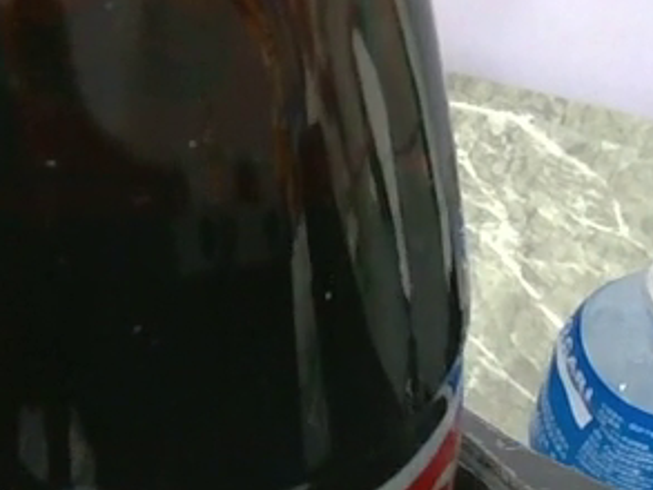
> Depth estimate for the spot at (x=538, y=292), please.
50.0cm.
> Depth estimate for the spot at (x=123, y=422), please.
6.7cm.
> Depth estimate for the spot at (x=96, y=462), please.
6.9cm.
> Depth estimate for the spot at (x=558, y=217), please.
53.9cm.
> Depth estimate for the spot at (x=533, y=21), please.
60.8cm.
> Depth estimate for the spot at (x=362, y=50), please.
6.2cm.
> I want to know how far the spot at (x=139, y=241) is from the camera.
6.1cm.
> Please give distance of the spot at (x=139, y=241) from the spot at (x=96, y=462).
2.1cm.
